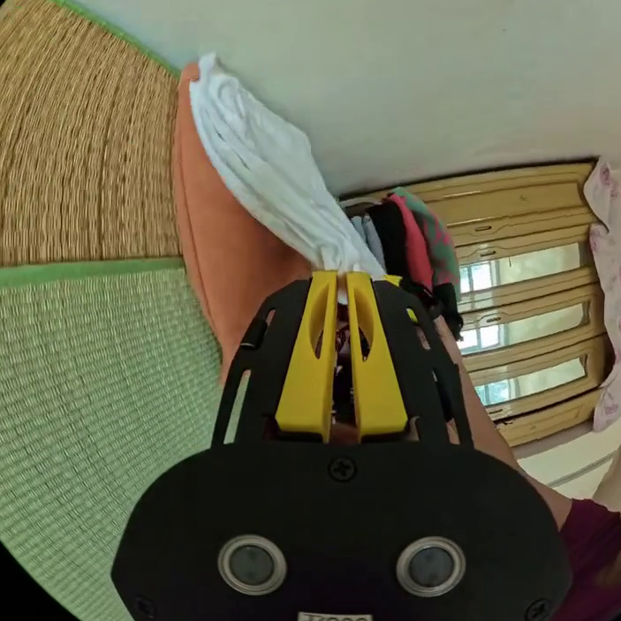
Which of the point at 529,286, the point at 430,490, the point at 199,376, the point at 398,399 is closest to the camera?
the point at 430,490

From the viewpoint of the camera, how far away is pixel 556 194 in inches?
26.34

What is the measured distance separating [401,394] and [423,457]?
22 millimetres

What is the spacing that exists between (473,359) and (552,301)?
18.58 inches

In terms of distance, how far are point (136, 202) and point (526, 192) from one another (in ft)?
4.193

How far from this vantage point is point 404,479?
47 millimetres

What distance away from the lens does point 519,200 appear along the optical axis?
743 millimetres

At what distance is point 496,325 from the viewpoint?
895 millimetres

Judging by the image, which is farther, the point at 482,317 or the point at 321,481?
the point at 482,317

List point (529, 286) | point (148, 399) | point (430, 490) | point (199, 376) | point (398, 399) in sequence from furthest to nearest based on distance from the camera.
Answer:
1. point (529, 286)
2. point (199, 376)
3. point (148, 399)
4. point (398, 399)
5. point (430, 490)

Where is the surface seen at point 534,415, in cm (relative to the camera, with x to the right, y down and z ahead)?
(113.6, 59.7, 89.8)

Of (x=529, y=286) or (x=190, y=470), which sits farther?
(x=529, y=286)

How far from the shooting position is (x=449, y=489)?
4.3cm

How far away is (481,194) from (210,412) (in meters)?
1.144

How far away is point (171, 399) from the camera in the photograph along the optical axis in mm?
256

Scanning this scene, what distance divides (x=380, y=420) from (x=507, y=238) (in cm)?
112.6

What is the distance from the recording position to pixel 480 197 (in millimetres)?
800

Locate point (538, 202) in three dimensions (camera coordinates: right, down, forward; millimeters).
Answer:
(979, -446, 712)

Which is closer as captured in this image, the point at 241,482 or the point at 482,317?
the point at 241,482

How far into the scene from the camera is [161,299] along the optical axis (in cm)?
25.4

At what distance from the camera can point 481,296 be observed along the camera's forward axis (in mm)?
888

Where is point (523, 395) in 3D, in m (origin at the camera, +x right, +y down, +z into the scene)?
(1.029, 0.459, 0.909)

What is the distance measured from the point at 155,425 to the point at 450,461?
0.287 meters
